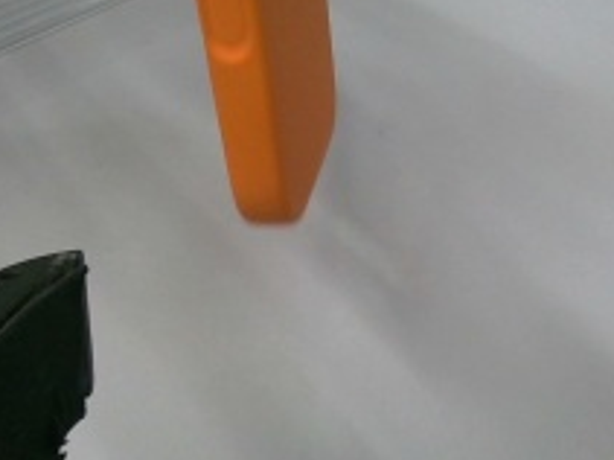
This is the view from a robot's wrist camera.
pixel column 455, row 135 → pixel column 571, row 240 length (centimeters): 5.9
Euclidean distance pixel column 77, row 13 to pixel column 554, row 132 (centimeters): 23.3
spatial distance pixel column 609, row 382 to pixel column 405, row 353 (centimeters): 5.4
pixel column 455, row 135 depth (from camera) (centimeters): 23.2
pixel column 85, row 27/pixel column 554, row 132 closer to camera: pixel column 554, row 132
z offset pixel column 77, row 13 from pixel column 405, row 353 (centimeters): 13.7
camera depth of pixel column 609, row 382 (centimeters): 16.5
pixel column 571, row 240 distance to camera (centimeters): 19.6
